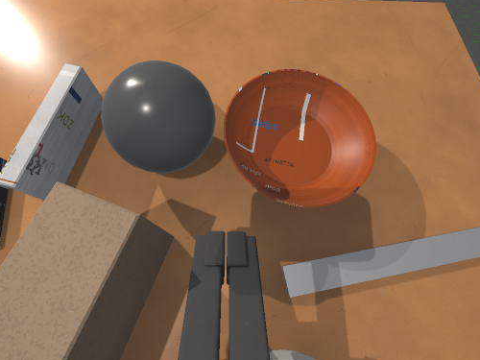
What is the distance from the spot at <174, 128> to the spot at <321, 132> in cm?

around 12 cm

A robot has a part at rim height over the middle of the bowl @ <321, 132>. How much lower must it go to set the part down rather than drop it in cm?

around 2 cm

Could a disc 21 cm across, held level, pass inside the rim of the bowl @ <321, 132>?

no

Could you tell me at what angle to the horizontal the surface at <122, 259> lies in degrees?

around 89°

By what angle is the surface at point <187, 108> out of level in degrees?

around 37°

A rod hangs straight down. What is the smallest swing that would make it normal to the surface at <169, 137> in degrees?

around 50°

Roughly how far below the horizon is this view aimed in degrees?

around 72°

